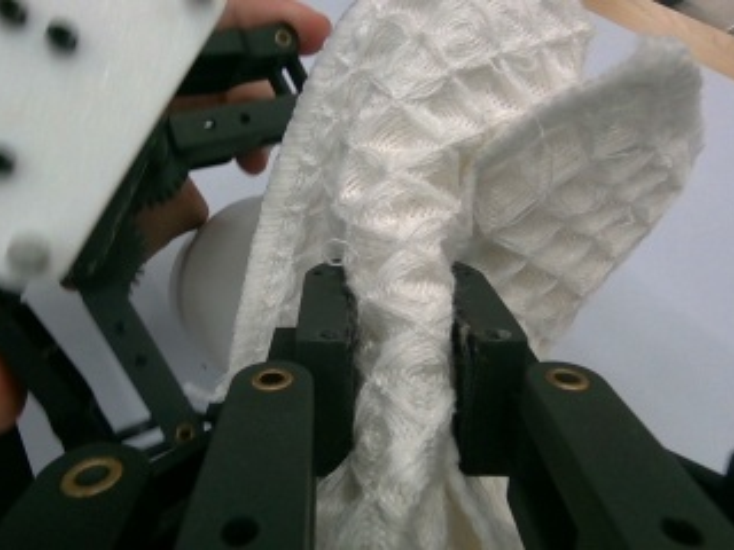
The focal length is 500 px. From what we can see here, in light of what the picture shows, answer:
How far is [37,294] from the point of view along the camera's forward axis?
27.1 cm

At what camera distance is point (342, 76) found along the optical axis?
0.114 meters

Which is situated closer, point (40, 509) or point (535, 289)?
point (40, 509)

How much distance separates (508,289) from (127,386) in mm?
192

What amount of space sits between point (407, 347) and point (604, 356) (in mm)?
196

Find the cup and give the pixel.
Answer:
[214,276]

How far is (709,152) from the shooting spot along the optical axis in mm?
329

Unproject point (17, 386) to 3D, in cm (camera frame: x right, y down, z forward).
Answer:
(-8.8, 2.8, 12.2)

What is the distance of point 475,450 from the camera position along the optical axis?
83 mm

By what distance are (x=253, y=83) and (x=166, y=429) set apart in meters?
0.110

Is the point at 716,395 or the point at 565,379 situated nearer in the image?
the point at 565,379

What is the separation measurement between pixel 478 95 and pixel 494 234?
1.45 inches

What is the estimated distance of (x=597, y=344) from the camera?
25.0 cm

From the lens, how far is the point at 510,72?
109 millimetres

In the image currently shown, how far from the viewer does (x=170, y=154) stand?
0.136 m

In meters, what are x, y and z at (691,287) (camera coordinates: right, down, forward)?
(0.172, 0.007, 0.269)

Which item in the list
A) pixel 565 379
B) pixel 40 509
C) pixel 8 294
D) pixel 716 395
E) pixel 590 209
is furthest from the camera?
pixel 716 395

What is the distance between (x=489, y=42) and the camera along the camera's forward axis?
0.107 metres
